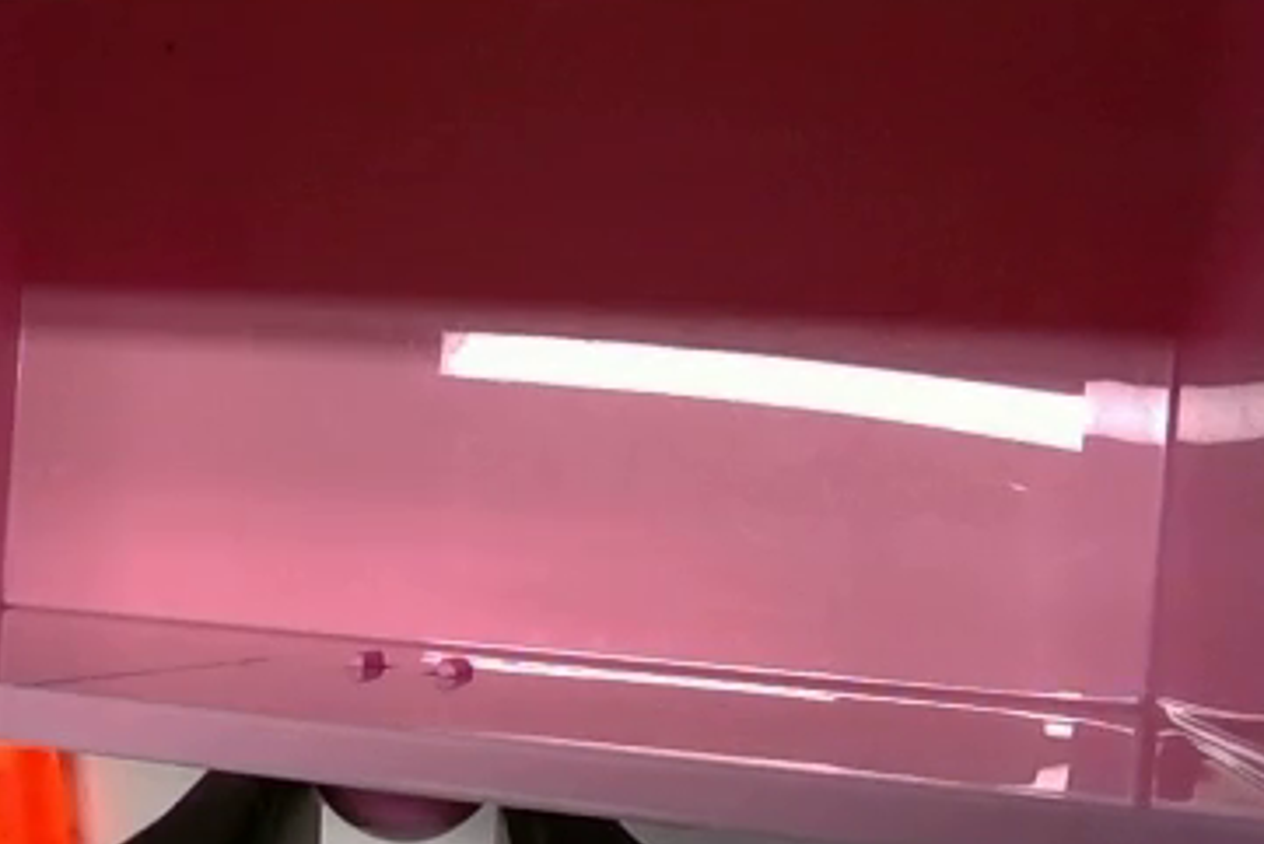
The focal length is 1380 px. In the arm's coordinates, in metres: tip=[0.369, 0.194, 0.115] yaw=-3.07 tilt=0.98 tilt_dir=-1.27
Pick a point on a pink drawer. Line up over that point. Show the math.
Pink drawer: pixel (575, 474)
Going straight down, the gripper lands at: (412, 737)
Offset right in the picture ~ 0.014 m
Offset up in the picture ~ 0.030 m
Picture right, in the arm's axes = (cos(yaw), sin(yaw)) = (cos(-3.07), sin(-3.07)) = (-0.997, -0.072)
Picture up, in the arm's axes = (-sin(yaw), cos(yaw)) = (0.072, -0.997)
Move = offset right * picture right + offset up * picture up = 0.014 * (-0.997, -0.072) + 0.030 * (0.072, -0.997) = (-0.012, -0.031) m
Goal = tip + move = (0.369, 0.194) + (-0.012, -0.031) = (0.357, 0.163) m
Length of the move = sqrt((-0.012)**2 + (-0.031)**2) = 0.033 m
Lined up to begin with (within 0.02 m)? 0.033 >= 0.02, so no
